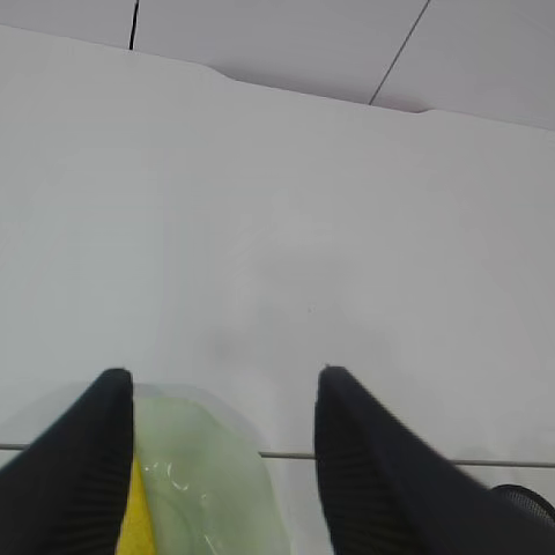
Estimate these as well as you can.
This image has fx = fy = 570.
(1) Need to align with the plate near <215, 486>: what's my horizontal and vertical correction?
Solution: left by 0.4 cm, down by 28.1 cm
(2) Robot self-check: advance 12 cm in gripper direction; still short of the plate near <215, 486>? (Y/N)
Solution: Y
